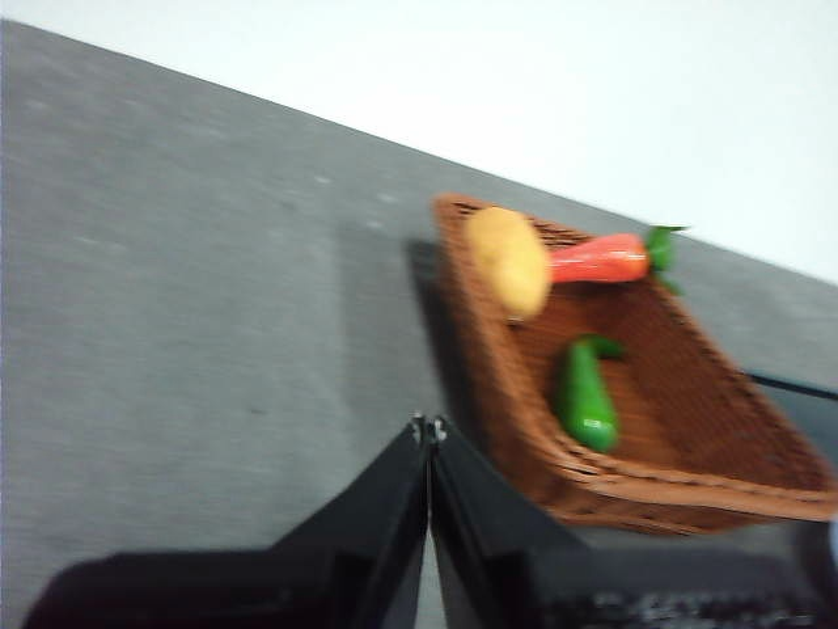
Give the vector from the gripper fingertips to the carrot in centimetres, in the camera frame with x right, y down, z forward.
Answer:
(13.3, -7.3, 33.6)
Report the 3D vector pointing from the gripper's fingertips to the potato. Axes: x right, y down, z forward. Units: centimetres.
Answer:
(5.3, -6.4, 26.4)
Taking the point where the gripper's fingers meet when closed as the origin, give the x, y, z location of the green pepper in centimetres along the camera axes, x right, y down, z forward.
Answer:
(8.8, 1.8, 20.8)
